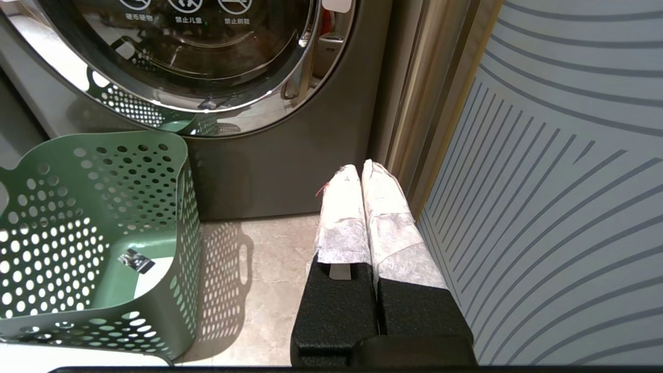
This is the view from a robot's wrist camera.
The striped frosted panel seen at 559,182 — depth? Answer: approx. 7.8 inches
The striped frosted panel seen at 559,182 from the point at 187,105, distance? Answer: approx. 23.7 inches
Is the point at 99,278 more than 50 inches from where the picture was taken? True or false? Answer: false
